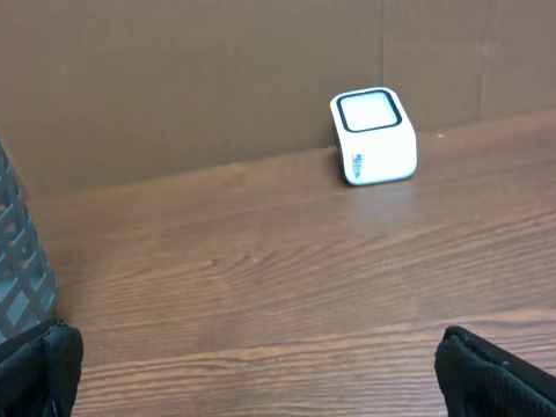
<question>Quick check: how far is the point at 289,217 from the point at 144,278 (centimetres)? No need to be exact.</question>
<answer>About 18 centimeters</answer>
<question>I want the depth gap: how far behind the point at 551,366 is the point at 345,224 (centimetres)? No need to be exact.</question>
<answer>About 17 centimeters</answer>
<question>how far away is the point at 300,205 from the camera in this shot
Give it in centimetres. No need to be exact.</question>
<answer>About 48 centimeters</answer>
<question>What is the depth value of the point at 204,247 (centimetres)? No need to be exact.</question>
<answer>About 43 centimeters</answer>
<question>Give me the depth of the point at 144,278. Give it in centimetres. No need to be exact.</question>
<answer>About 40 centimeters</answer>
<question>What's the camera's distance to the point at 289,217 (centimetres)? No need to be exact.</question>
<answer>About 46 centimeters</answer>
<question>From where this photo was taken, how far away is the point at 96,257 (centimetres)? No need to be exact.</question>
<answer>About 45 centimeters</answer>
<question>What is the Euclidean distance between the point at 204,247 and the point at 96,257 (centimetres)? No need to be exact.</question>
<answer>About 14 centimeters</answer>
